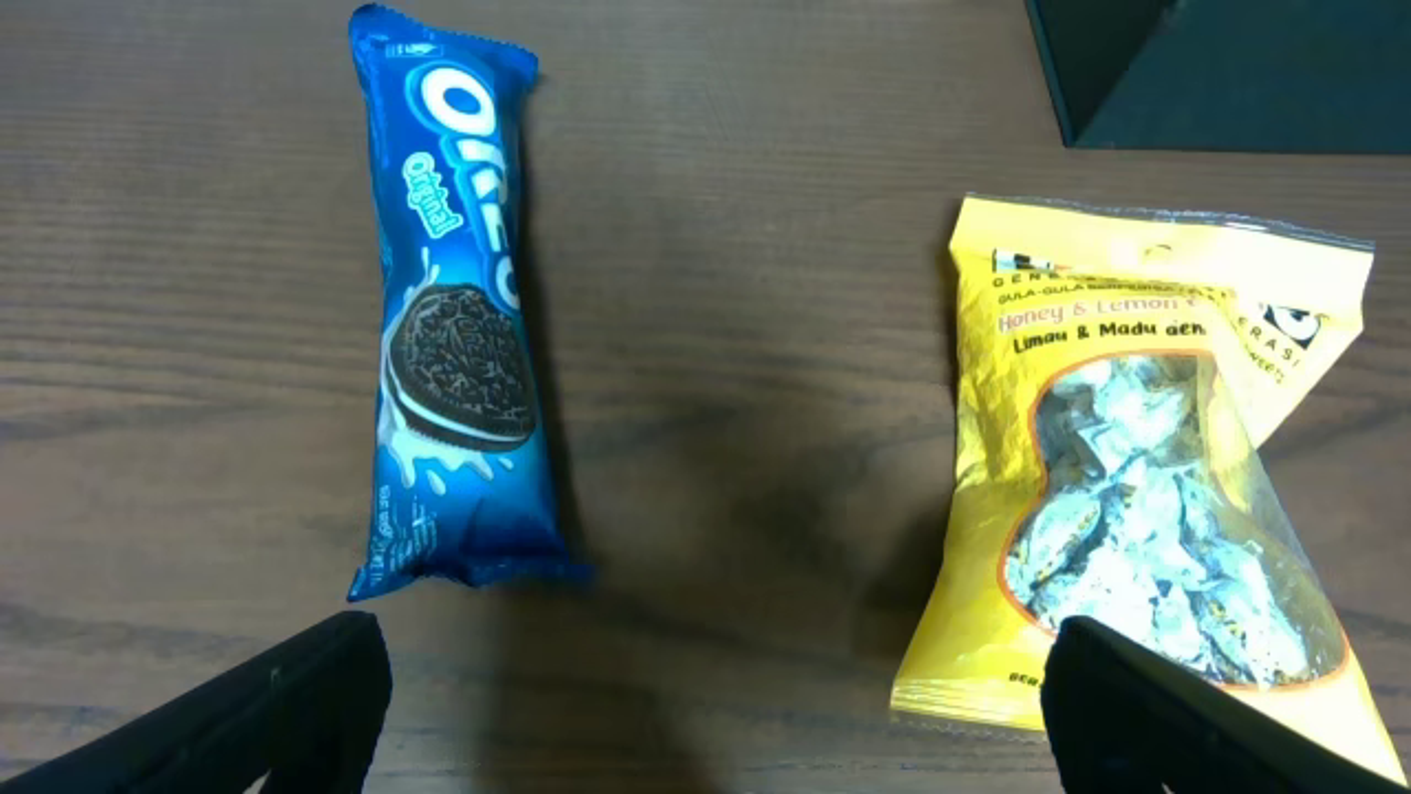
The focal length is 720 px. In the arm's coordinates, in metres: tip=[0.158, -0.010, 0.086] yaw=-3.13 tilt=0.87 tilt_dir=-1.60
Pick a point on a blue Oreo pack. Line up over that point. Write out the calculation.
Blue Oreo pack: at (464, 486)
Spot straight below the gripper: (687, 679)
Gap right in the picture ≈ -0.053 m
Gap up in the picture ≈ 0.039 m
Picture right, in the arm's axes = (cos(yaw), sin(yaw)) = (cos(-3.13), sin(-3.13)) = (-1.000, -0.012)
Picture up, in the arm's axes = (-sin(yaw), cos(yaw)) = (0.012, -1.000)
Move = gap right · picture right + gap up · picture up = -0.053 · (-1.000, -0.012) + 0.039 · (0.012, -1.000) = (0.053, -0.038) m
Target = tip + move = (0.158, -0.010) + (0.053, -0.038) = (0.211, -0.048) m
Distance to move = √(0.053² + (-0.038)²) = 0.065 m
Lined up to begin with (within 0.02 m)? 0.065 ≥ 0.02, so no
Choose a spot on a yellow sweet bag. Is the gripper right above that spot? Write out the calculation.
Yellow sweet bag: at (1158, 323)
Spot straight below the gripper: (687, 679)
Gap right in the picture ≈ 0.116 m
Gap up in the picture ≈ 0.083 m
Picture right, in the arm's axes = (cos(yaw), sin(yaw)) = (cos(-3.13), sin(-3.13)) = (-1.000, -0.012)
Picture up, in the arm's axes = (-sin(yaw), cos(yaw)) = (0.012, -1.000)
Move = gap right · picture right + gap up · picture up = 0.116 · (-1.000, -0.012) + 0.083 · (0.012, -1.000) = (-0.115, -0.084) m
Target = tip + move = (0.158, -0.010) + (-0.115, -0.084) = (0.043, -0.094) m
Distance to move = √((-0.115)² + (-0.084)²) = 0.142 m
Lined up (within 0.02 m)? 0.142 ≥ 0.02, so no
